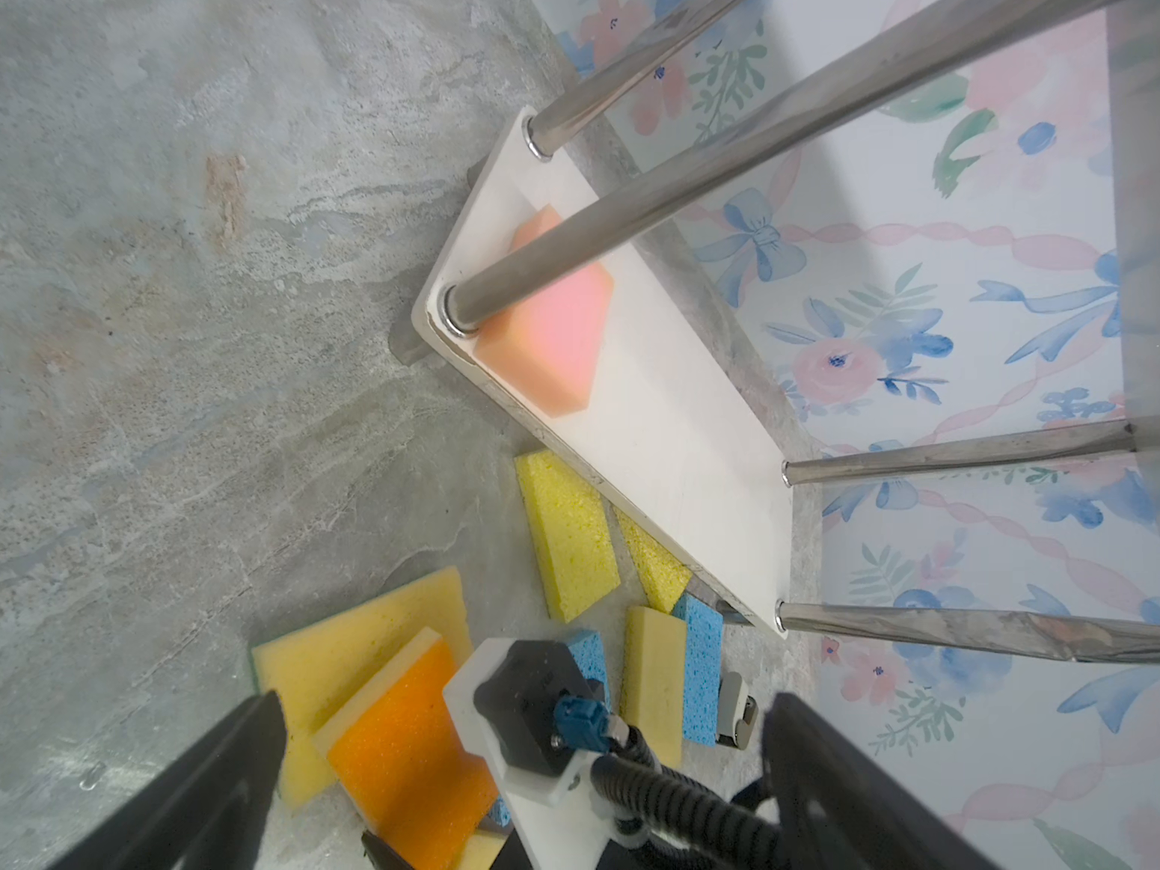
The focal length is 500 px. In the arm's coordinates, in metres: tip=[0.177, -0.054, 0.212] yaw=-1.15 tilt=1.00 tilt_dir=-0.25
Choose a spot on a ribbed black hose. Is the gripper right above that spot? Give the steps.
Ribbed black hose: at (636, 787)
Going straight down, the gripper lands at: (221, 627)
Gap right in the image: about 0.106 m
Gap up in the image: about -0.050 m
Image right, in the arm's axes = (cos(yaw), sin(yaw)) = (cos(-1.15), sin(-1.15)) = (0.408, -0.913)
Image up, in the arm's axes = (-sin(yaw), cos(yaw)) = (0.913, 0.408)
Move = gap right * image right + gap up * image up = 0.106 * (0.408, -0.913) + (-0.050) * (0.913, 0.408) = (-0.002, -0.117) m
New position = tip + move = (0.177, -0.054) + (-0.002, -0.117) = (0.175, -0.171) m
Distance to move = sqrt((-0.002)^2 + (-0.117)^2) = 0.117 m
Lined up (within 0.02 m)? 0.117 >= 0.02, so no
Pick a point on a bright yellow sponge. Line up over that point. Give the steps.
Bright yellow sponge: at (561, 500)
Going straight down, the gripper lands at: (221, 627)
Gap right in the image: about 0.218 m
Gap up in the image: about 0.071 m
Image right, in the arm's axes = (cos(yaw), sin(yaw)) = (cos(-1.15), sin(-1.15)) = (0.408, -0.913)
Image up, in the arm's axes = (-sin(yaw), cos(yaw)) = (0.913, 0.408)
Move = gap right * image right + gap up * image up = 0.218 * (0.408, -0.913) + 0.071 * (0.913, 0.408) = (0.154, -0.170) m
New position = tip + move = (0.177, -0.054) + (0.154, -0.170) = (0.331, -0.224) m
Distance to move = sqrt(0.154^2 + (-0.170)^2) = 0.229 m
Lined up to begin with (within 0.02 m)? 0.229 >= 0.02, so no
